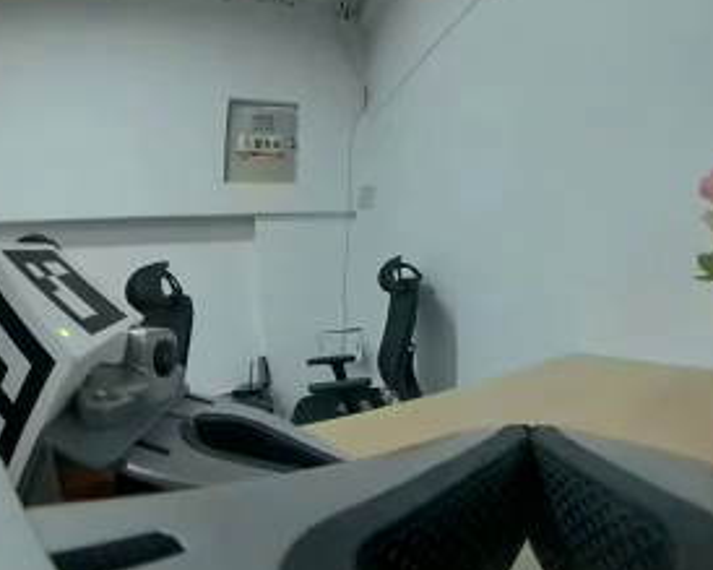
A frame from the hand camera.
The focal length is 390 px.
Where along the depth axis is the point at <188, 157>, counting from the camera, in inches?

101.4 in

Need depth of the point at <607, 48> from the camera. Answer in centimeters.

75.4 cm

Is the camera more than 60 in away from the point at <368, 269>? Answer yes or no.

Yes

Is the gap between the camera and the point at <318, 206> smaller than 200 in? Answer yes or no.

Yes

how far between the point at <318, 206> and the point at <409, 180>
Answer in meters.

0.889 m

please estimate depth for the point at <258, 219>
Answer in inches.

106.6 in

